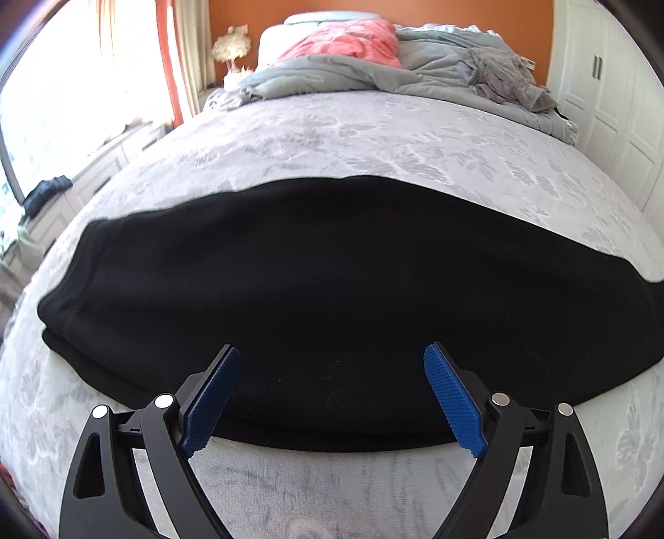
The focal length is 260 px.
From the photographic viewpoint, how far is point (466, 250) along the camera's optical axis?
0.197 meters

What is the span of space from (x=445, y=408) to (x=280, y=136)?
45.9cm

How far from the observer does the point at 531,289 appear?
0.172 meters

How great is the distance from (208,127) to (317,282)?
58.1 centimetres

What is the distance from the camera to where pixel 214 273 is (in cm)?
17.8

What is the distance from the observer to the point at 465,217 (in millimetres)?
219

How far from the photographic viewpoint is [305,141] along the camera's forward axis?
377 mm

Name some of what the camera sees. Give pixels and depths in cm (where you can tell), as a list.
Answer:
- rumpled grey duvet (415, 70): 83.9 cm
- pink pillow (353, 37)
- black pants (332, 282): 17.5 cm

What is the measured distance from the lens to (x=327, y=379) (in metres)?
0.134

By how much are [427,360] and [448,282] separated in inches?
3.29

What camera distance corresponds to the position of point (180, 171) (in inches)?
13.05

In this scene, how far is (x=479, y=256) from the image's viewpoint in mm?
193

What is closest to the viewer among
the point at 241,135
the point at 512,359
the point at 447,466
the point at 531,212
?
the point at 447,466

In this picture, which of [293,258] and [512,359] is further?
[293,258]

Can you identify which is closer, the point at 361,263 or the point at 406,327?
the point at 406,327

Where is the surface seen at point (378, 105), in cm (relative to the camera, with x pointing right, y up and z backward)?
(12.7, 49.1, -59.9)

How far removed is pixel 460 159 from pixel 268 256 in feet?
1.172

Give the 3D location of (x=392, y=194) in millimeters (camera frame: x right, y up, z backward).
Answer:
(55, 78, -224)
